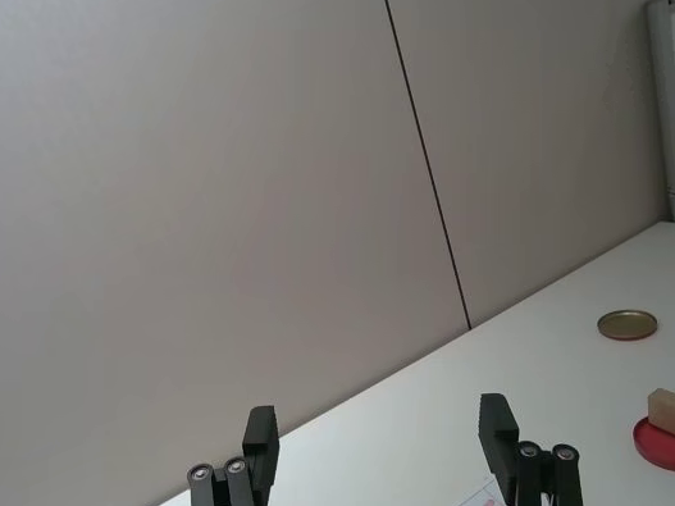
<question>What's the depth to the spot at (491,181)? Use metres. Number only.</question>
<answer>0.663</answer>
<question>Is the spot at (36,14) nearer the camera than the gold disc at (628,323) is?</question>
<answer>Yes</answer>
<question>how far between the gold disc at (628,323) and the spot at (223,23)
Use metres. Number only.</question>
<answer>0.557</answer>
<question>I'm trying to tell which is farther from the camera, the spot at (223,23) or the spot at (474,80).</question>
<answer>spot at (474,80)</answer>
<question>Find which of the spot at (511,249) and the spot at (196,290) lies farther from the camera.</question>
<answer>spot at (511,249)</answer>
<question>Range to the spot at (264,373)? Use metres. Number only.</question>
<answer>0.559</answer>
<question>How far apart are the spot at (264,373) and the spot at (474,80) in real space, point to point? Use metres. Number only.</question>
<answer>0.439</answer>
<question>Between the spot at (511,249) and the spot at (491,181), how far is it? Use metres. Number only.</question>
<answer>0.102</answer>
